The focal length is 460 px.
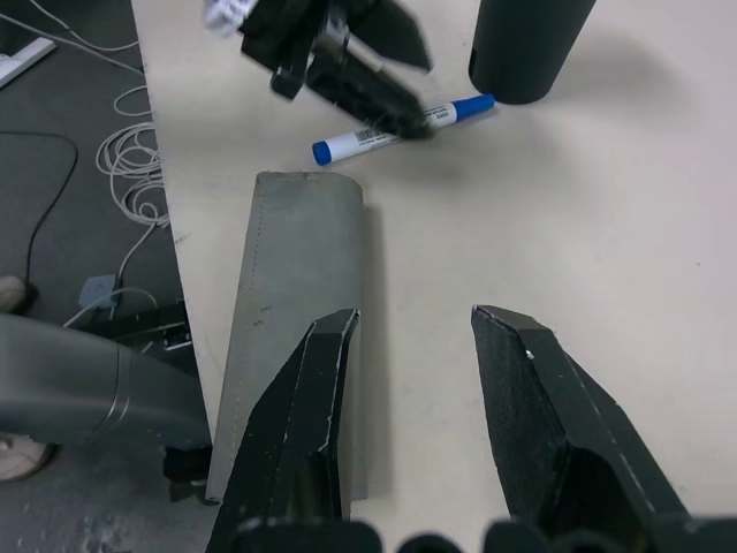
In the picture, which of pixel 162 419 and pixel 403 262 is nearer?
pixel 403 262

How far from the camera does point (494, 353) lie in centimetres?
8.8

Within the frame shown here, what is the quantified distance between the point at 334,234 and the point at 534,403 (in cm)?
14.3

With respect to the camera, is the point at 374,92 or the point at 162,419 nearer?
the point at 374,92

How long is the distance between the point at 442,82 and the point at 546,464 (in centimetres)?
27.9

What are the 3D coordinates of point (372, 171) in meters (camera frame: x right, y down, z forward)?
(0.005, -0.059, 0.250)

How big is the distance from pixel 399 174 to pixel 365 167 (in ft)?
0.062

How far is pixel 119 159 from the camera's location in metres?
1.138

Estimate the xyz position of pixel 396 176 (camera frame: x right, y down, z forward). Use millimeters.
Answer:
(18, -56, 248)

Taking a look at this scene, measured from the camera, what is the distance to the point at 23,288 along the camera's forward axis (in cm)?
91.3

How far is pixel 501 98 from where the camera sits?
0.281 m

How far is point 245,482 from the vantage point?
5.8 centimetres

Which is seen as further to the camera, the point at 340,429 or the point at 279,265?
the point at 279,265

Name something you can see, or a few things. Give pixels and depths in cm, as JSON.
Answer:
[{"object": "marker", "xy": [461, 111], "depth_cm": 26.3}]

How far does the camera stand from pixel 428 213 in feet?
0.775

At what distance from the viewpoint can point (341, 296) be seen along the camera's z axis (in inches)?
7.27

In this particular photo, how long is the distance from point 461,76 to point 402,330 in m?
0.187

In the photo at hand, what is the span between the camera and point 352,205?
20.8cm
